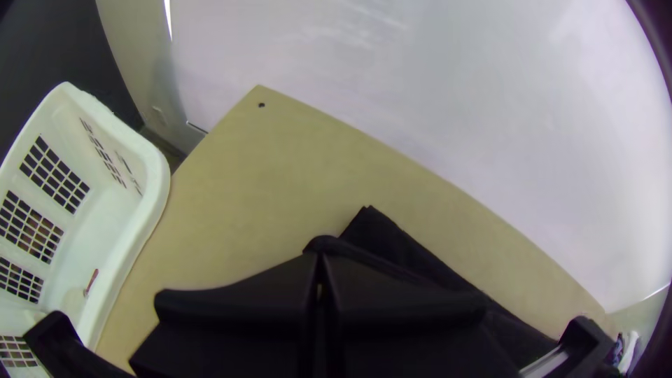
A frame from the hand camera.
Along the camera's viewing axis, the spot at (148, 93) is 27 inches out.
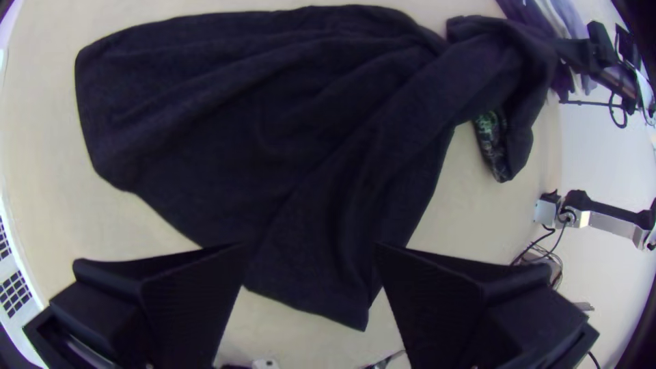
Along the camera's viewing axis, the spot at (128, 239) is 6 inches out.
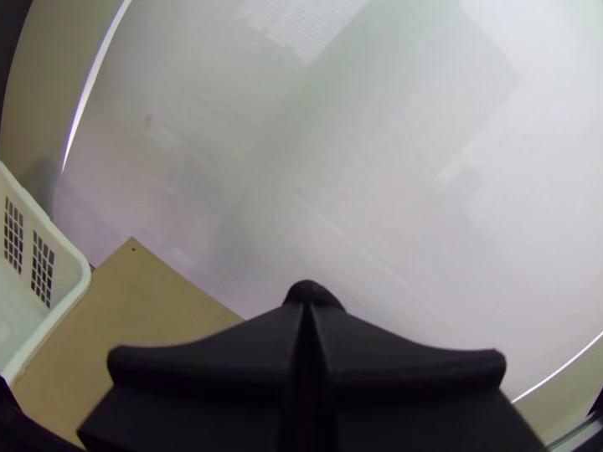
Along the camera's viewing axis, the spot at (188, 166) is 23 inches out.
